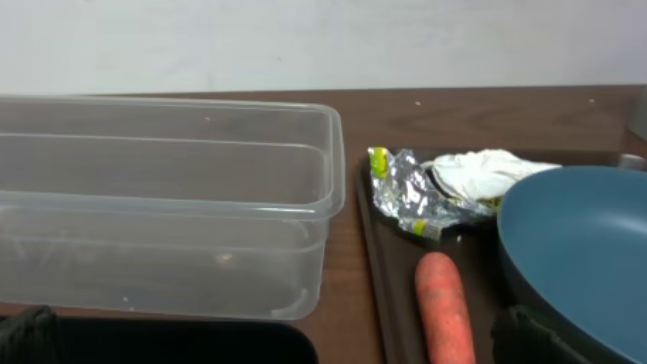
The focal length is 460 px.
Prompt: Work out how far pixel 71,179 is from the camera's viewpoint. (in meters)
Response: 0.375 meters

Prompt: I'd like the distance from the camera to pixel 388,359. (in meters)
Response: 0.277 meters

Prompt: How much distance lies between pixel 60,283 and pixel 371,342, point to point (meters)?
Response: 0.201 meters

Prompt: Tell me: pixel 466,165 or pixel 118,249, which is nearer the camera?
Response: pixel 118,249

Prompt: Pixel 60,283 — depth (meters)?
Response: 0.282 meters

